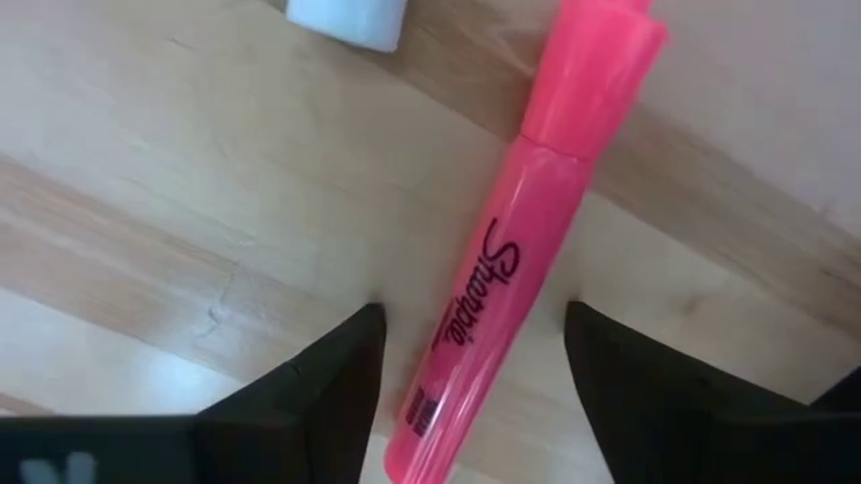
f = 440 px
How much do the fingers need to go left or right to get in line with the glossy pink highlighter seen at [518, 256] in m? 0.006 meters to the right
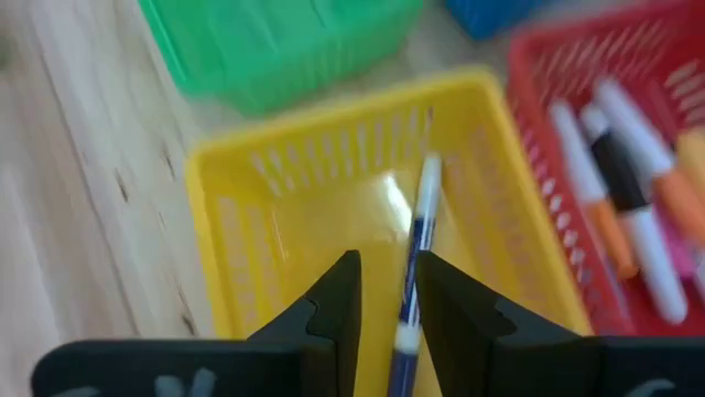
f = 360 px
How much do the fingers need to go left or right to get in line with the thin white-bodied blue marker seen at [421, 234] in m? 0.020 meters to the right
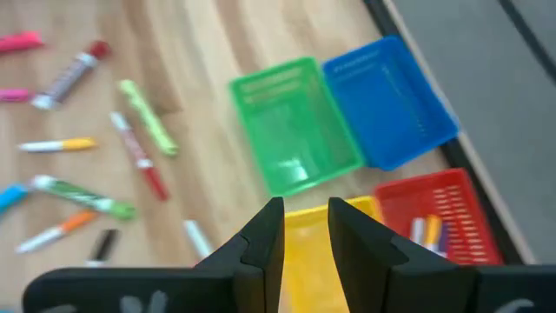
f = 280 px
How much do the fingers need to go left or right to get in line with the red bin seen at [452, 188] in m? 0.198 meters to the right
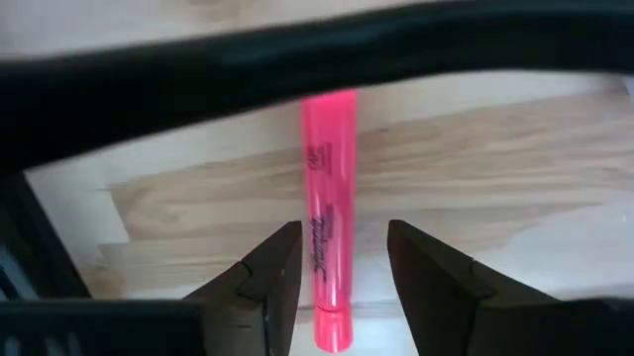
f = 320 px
How much do the fingers need to go left or right to get in line with the pink highlighter-style marker seen at [327, 237] in m? 0.007 meters to the left
